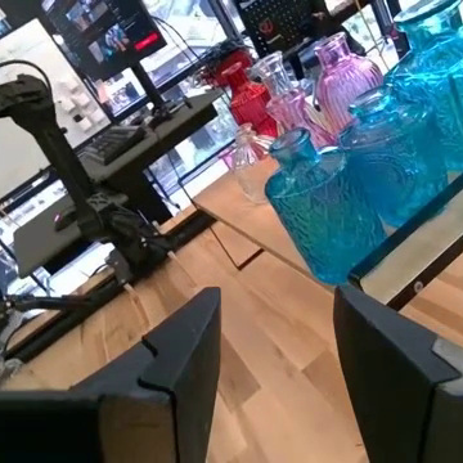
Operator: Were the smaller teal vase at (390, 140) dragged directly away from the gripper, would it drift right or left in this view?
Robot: right
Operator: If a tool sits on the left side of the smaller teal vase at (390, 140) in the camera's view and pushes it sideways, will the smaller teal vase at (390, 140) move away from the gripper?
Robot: yes
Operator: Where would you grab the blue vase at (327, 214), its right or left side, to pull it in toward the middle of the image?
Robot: left
